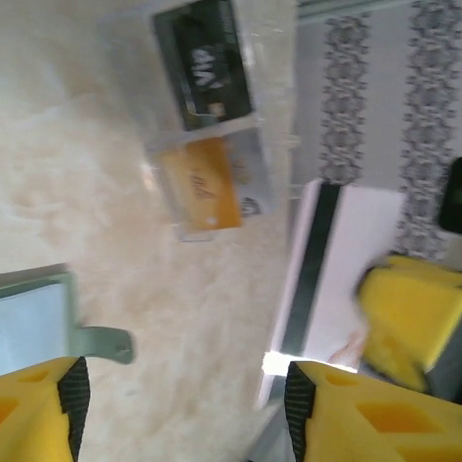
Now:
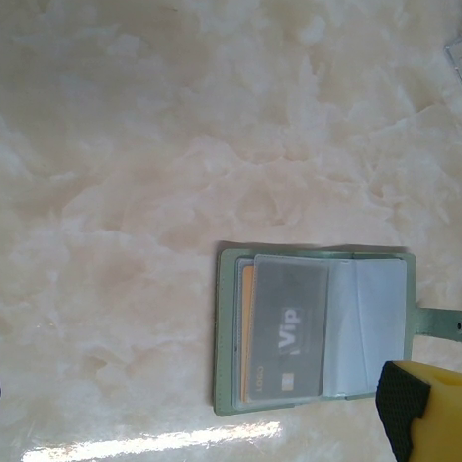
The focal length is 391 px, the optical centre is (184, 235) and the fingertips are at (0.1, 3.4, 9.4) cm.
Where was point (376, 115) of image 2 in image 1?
[16, 98]
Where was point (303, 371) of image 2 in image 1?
out of view
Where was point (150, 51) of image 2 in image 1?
out of view
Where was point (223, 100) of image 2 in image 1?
out of view
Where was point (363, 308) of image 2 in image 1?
[12, 356]
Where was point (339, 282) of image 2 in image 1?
out of view
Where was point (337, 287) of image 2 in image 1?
out of view
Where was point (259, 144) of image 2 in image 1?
out of view
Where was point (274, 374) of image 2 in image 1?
out of view
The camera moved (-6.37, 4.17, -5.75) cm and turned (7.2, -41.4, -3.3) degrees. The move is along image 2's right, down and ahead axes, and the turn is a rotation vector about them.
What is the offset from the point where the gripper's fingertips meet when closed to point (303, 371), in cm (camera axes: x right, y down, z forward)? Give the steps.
In image 1: out of view, so can't triangulate
Depth by eye ~ 25.4 cm
Right of the camera = (x - centre x) * depth / focal length = (303 - 184) * 25.4 / 391 = 7.7 cm
Down from the camera = (y - centre y) * depth / focal length = (371 - 235) * 25.4 / 391 = 8.8 cm
From the fingertips = (right, down, depth) - fingertips = (7.7, 8.8, 25.4) - (0.1, 3.4, 9.4) = (7.6, 5.4, 16.0) cm
Between the fingers? no
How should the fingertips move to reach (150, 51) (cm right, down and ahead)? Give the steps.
In image 1: out of view, so can't triangulate
Depth by eye ~ 23.3 cm
Right of the camera = (x - centre x) * depth / focal length = (150 - 184) * 23.3 / 391 = -2.0 cm
Down from the camera = (y - centre y) * depth / focal length = (51 - 235) * 23.3 / 391 = -11.0 cm
From the fingertips = (right, down, depth) - fingertips = (-2.0, -11.0, 23.3) - (0.1, 3.4, 9.4) = (-2.1, -14.4, 13.9) cm
Between the fingers? no
